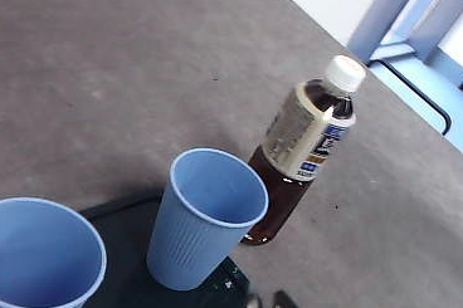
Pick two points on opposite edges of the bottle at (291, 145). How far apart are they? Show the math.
True span ≈ 5.9 cm
Edge pixels: (268, 130), (320, 165)
Span in pixels = √((320 − 268)² + (165 − 130)²) = 63 px
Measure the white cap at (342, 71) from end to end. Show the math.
True span ≈ 3.2 cm
Edge pixels: (328, 63), (360, 82)
Span in pixels = √((360 − 328)² + (82 − 63)²) = 37 px
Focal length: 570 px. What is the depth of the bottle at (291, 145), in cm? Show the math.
Distance = focal length × true span ÷ span in pixels = 570 × 5.9 ÷ 63 = 53.4 cm
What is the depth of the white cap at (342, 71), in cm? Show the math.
Distance = focal length × true span ÷ span in pixels = 570 × 3.2 ÷ 37 = 49.3 cm
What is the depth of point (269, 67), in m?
0.89
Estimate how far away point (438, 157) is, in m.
0.93
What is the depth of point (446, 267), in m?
0.72
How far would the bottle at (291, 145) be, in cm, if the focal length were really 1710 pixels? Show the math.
Distance = focal length × true span ÷ span in pixels = 1710 × 5.9 ÷ 63 = 160.1 cm
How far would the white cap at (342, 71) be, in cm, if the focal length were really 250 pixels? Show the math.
Distance = focal length × true span ÷ span in pixels = 250 × 3.2 ÷ 37 = 21.6 cm
